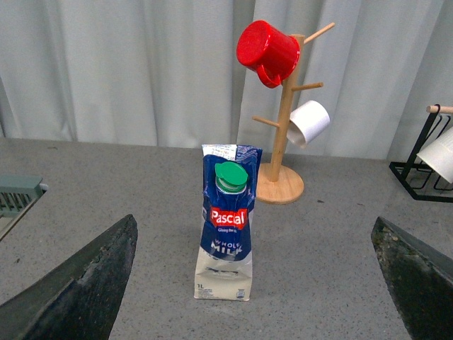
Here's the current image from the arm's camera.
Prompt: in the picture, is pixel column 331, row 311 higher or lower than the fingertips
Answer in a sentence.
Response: In the picture, pixel column 331, row 311 appears lower than the fingertips.

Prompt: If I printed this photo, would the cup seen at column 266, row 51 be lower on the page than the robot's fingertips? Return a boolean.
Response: False.

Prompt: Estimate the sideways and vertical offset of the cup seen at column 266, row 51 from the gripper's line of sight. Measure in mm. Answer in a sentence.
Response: The sideways and vertical offset from the gripper's axis to the cup seen at column 266, row 51 is 45 millimetres right and 20 millimetres up.

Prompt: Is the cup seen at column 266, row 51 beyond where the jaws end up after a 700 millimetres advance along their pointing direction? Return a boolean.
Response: False

